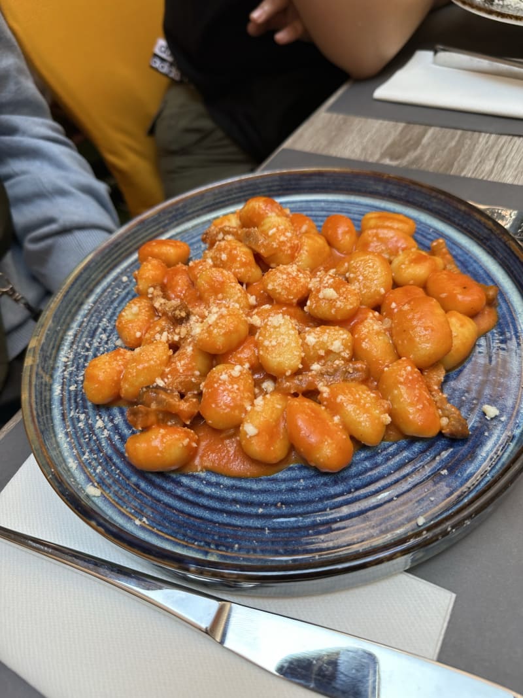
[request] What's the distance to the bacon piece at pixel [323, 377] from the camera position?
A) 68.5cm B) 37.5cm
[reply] B
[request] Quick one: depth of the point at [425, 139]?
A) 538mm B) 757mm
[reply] A
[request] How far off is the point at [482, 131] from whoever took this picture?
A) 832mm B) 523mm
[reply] B
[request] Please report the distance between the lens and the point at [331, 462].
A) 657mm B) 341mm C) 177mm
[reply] B
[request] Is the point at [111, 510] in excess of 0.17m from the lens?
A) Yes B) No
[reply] A
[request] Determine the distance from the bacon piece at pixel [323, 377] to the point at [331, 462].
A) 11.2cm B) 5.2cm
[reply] B
